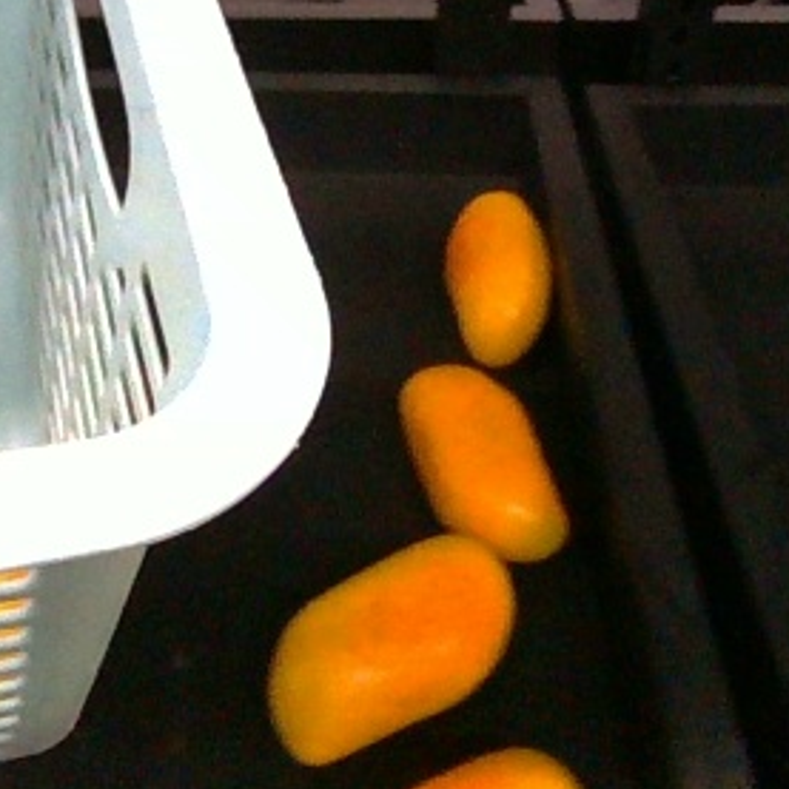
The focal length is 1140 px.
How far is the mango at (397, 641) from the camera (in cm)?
48.8
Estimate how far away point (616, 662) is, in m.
0.485
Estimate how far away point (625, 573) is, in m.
0.486
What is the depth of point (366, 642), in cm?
45.4
